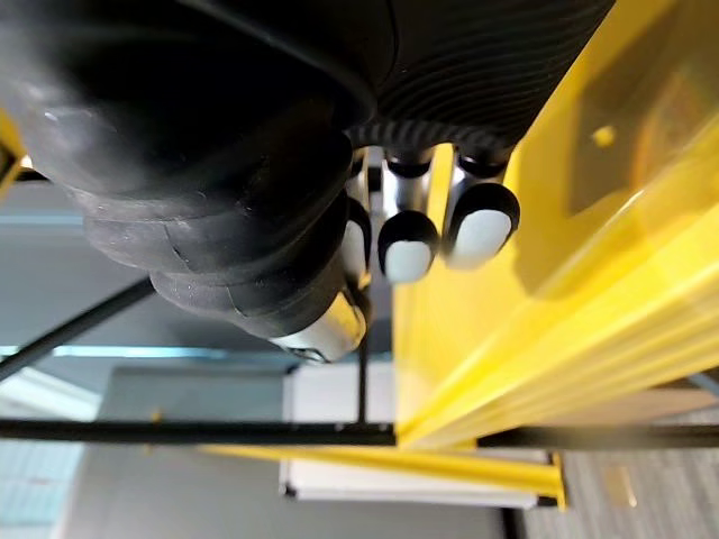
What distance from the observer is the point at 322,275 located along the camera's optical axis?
86 mm

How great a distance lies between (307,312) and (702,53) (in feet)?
0.407

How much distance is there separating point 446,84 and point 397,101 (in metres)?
0.011

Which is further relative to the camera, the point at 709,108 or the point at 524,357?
the point at 524,357

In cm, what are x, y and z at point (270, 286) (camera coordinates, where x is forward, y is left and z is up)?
(7.4, 1.8, -0.1)

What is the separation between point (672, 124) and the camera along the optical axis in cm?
9.5

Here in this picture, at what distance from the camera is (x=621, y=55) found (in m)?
0.110

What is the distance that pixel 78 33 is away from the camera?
35 millimetres

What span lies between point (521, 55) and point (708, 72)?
0.061 meters

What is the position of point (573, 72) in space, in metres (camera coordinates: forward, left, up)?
(0.133, -0.088, 0.083)

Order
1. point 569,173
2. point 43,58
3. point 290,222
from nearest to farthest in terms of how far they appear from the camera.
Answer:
point 43,58, point 290,222, point 569,173

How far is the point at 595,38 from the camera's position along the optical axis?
122mm

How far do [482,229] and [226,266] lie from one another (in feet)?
0.284

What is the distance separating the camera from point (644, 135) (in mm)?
104

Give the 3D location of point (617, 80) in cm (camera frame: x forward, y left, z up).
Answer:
(11.3, -9.0, 6.8)

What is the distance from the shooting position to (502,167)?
0.359 feet

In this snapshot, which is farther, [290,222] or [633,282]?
[633,282]

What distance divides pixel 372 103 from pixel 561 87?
0.397 feet

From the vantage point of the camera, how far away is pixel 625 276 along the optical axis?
9.6 cm

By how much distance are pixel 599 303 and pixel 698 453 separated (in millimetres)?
959

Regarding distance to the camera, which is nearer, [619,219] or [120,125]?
[120,125]

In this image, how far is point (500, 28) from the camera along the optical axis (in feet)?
0.204

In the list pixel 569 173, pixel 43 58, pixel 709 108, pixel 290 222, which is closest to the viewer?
pixel 43 58
